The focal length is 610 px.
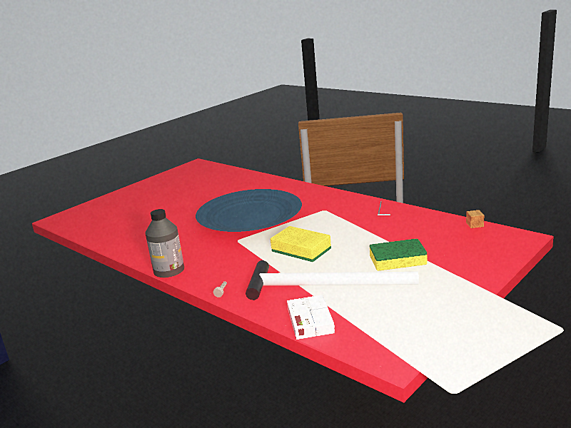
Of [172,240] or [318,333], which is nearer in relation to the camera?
[318,333]

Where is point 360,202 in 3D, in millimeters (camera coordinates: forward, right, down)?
(1535, 191, -28)

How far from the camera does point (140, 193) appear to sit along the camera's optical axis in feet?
5.752

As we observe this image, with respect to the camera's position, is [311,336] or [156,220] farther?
[156,220]

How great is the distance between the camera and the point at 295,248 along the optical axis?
1283mm

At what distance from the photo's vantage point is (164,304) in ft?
9.495

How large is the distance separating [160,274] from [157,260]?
34 mm

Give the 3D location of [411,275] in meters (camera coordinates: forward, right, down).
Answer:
(1.135, 0.236, 0.116)

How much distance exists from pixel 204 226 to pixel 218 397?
104.2cm

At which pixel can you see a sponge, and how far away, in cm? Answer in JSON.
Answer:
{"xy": [398, 254], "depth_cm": 120.6}

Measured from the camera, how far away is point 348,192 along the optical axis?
1.609 metres

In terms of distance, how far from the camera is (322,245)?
128.8 cm

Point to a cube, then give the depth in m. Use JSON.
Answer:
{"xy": [475, 219], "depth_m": 1.335}

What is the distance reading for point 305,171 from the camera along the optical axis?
252.4 centimetres

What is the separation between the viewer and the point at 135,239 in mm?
1464

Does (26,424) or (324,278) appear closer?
(324,278)

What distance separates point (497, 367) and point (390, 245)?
39.0 centimetres

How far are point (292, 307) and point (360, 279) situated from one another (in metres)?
0.153

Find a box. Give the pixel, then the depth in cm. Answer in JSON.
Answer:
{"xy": [310, 317], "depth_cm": 104.6}

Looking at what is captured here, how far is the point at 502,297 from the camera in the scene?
111.9 centimetres

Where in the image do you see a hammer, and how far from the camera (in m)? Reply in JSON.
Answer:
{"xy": [324, 279], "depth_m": 1.162}
